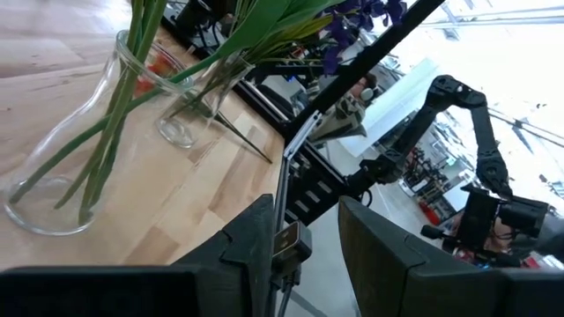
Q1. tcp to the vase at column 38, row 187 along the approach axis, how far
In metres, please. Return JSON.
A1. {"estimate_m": 0.071}

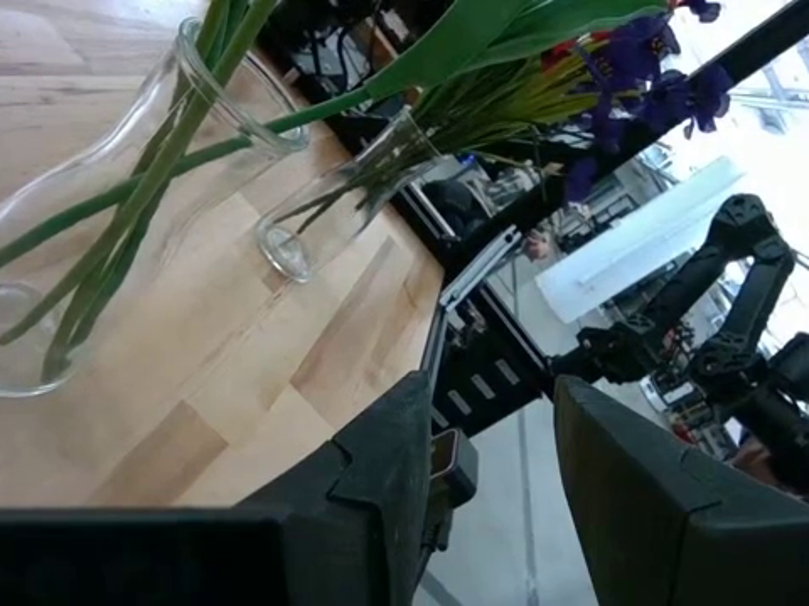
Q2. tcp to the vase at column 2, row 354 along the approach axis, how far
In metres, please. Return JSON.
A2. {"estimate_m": 0.077}

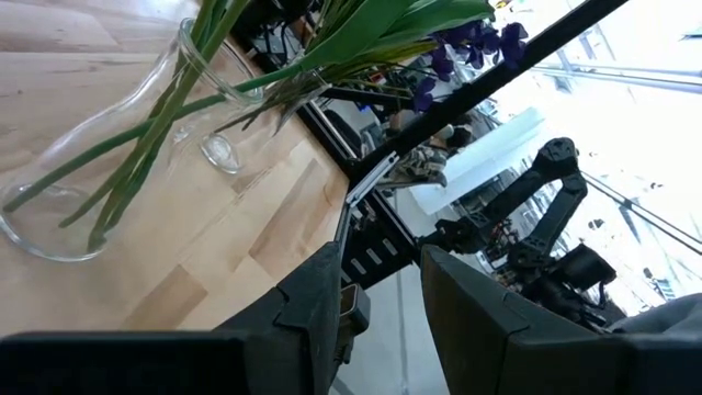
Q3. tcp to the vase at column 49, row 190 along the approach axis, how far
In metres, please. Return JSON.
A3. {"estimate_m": 0.073}

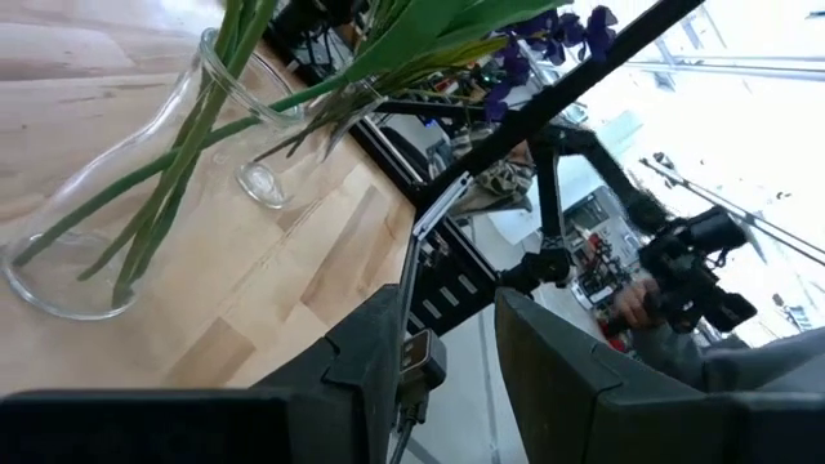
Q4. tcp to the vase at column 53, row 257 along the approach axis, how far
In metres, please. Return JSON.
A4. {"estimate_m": 0.073}

